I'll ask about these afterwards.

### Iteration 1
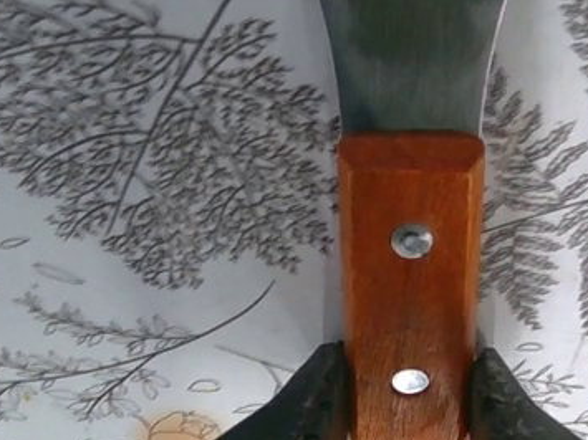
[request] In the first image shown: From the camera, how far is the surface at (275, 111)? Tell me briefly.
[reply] Close to 120 millimetres.

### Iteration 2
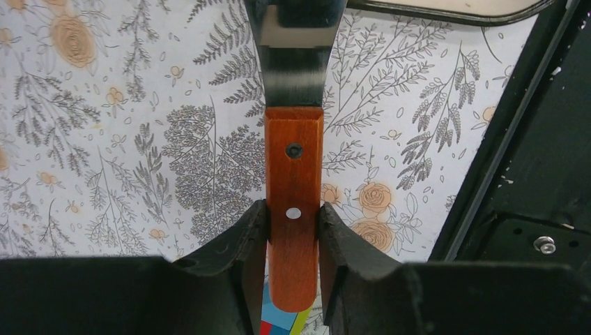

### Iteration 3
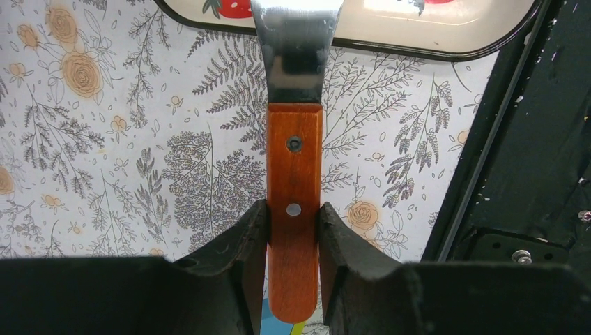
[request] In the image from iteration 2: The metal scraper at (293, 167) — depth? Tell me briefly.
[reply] Depth: 123 millimetres.
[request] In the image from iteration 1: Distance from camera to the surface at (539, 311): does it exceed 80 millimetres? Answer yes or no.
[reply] Yes.
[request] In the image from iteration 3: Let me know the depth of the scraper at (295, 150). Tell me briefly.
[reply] I'd estimate 124 millimetres.
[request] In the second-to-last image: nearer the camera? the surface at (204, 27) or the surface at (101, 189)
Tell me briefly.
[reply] The surface at (204, 27) sits closer.
